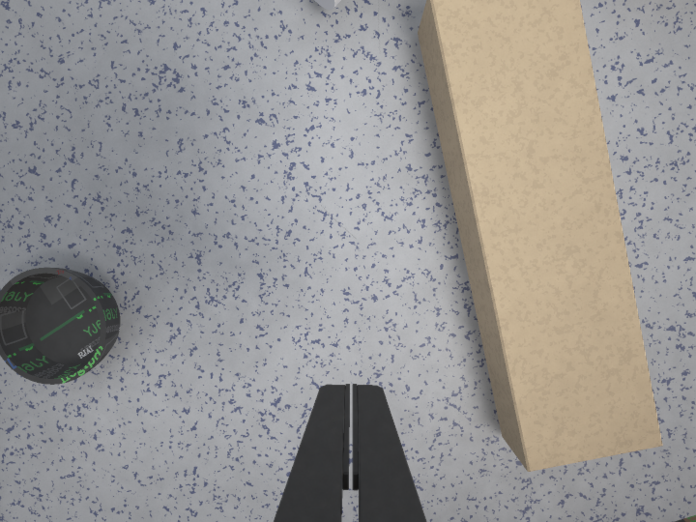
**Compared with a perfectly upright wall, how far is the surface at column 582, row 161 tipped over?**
90 deg

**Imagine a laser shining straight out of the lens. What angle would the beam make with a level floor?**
86 deg

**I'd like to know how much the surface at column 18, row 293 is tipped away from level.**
79 deg

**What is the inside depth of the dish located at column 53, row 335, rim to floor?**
1.2 centimeters

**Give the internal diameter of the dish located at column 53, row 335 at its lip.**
5.1 centimeters

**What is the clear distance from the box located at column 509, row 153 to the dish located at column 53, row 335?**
17.4 centimeters

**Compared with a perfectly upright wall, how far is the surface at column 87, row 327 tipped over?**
90 deg

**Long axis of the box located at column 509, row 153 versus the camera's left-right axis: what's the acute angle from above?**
77 deg

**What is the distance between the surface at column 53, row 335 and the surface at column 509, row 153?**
23.5 centimeters

